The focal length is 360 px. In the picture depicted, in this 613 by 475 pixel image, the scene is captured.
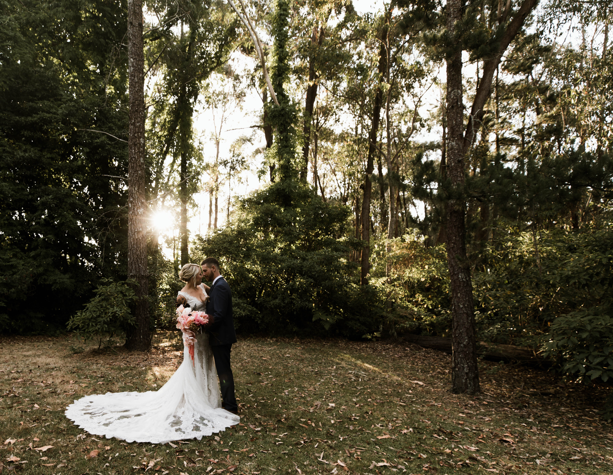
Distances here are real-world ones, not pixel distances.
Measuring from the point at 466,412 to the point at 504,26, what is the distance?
6629 mm

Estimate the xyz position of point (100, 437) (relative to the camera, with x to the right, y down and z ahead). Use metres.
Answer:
(-2.40, 2.34, 4.24)

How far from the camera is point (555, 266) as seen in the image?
26.0 feet

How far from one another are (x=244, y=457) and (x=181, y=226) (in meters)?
14.9

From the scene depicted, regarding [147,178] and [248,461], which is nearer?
[248,461]

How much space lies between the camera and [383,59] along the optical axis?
17078mm

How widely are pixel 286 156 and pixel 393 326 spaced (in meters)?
8.52

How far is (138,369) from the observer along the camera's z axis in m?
7.59

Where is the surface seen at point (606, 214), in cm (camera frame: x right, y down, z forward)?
(600, -46, 727)

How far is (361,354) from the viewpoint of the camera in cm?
1101

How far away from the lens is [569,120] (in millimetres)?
14297

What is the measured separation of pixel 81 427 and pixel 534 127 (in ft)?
67.9

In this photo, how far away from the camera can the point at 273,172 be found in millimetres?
17078

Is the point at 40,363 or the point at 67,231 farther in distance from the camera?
the point at 67,231

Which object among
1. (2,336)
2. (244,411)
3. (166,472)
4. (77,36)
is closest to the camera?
(166,472)

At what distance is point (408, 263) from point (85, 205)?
1164cm

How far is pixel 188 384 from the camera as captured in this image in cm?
511

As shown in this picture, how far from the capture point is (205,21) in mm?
18391

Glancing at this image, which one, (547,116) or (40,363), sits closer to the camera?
(40,363)

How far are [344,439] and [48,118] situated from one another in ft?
43.5

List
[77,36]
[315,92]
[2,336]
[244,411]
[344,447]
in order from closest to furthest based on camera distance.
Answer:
1. [344,447]
2. [244,411]
3. [2,336]
4. [77,36]
5. [315,92]

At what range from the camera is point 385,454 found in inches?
177

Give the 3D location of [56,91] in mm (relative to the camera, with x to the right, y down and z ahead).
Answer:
(-8560, -4998, 12414)
